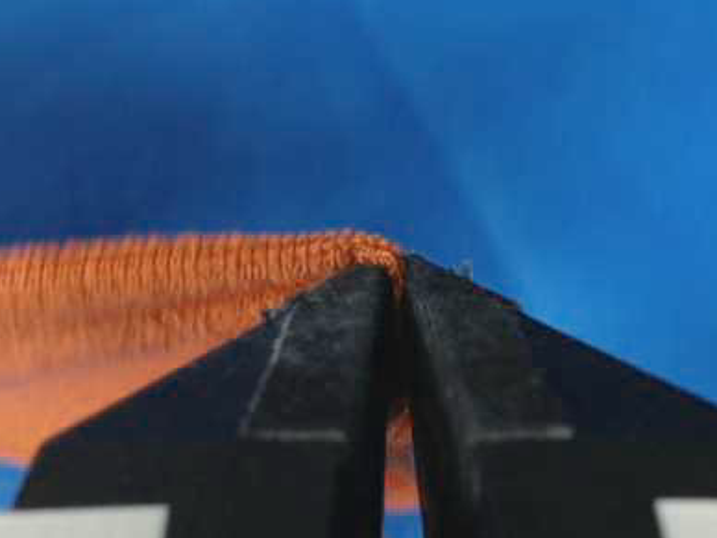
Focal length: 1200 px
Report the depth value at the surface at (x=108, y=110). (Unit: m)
About 0.321 m.
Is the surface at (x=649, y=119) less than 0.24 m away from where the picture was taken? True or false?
False.
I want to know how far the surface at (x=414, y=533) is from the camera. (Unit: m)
About 0.291 m.
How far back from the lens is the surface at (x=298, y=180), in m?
About 0.314 m.
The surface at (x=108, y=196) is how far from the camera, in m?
About 0.315 m.
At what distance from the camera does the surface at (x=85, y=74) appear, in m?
About 0.324 m.
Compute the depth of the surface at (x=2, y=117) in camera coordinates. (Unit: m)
About 0.322 m.
